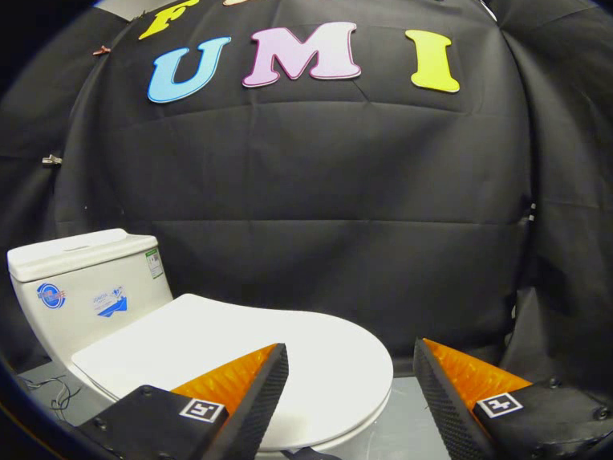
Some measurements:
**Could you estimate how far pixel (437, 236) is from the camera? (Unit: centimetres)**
68.3 centimetres from the camera.

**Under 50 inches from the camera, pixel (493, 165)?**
Yes.

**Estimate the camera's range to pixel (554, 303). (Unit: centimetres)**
About 50.8 centimetres from the camera.

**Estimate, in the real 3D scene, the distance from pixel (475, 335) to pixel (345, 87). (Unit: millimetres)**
They're about 1044 millimetres apart.

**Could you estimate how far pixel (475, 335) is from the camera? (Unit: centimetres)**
About 72.6 centimetres.

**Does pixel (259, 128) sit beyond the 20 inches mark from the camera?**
Yes.

